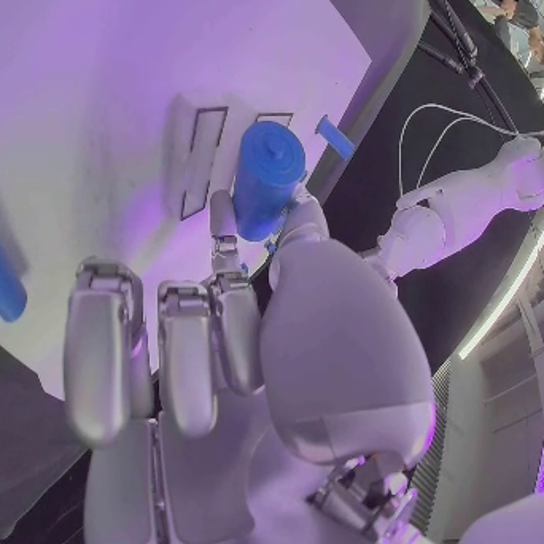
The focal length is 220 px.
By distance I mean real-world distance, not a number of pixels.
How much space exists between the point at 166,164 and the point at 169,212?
30mm

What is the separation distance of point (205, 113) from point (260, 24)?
48 mm

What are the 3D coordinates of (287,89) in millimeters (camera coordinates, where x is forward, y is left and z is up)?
(129, -11, 102)

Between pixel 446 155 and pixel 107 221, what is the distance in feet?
2.418

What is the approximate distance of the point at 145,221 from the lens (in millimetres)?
105

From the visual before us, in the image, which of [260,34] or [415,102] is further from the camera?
[415,102]

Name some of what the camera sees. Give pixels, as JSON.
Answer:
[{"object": "blue peg", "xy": [269, 177]}]

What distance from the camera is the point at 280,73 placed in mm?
113

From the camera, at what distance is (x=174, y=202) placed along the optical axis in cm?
10.7

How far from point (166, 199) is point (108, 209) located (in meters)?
0.035

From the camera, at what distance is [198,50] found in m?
0.065

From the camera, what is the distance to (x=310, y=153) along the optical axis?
0.256 m

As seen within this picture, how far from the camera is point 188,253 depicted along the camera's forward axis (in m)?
0.171

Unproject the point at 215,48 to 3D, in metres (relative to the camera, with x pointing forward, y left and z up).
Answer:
(0.070, 0.024, 0.076)

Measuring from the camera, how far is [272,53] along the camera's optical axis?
0.096m

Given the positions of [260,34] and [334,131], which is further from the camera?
[334,131]

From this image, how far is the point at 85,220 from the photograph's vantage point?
70mm
